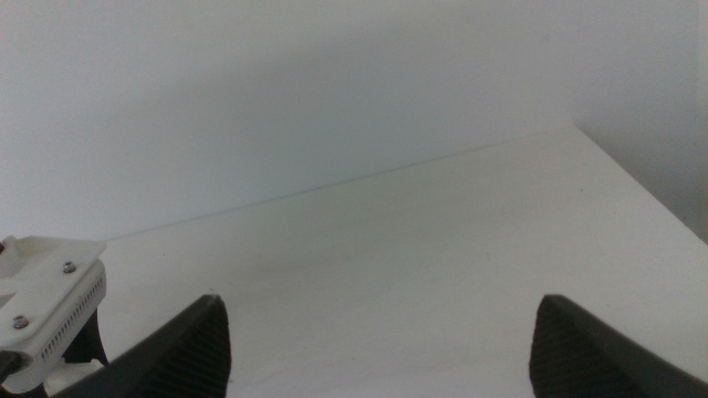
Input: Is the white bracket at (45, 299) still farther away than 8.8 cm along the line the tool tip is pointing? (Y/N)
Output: Y
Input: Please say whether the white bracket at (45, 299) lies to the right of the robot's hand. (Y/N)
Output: N
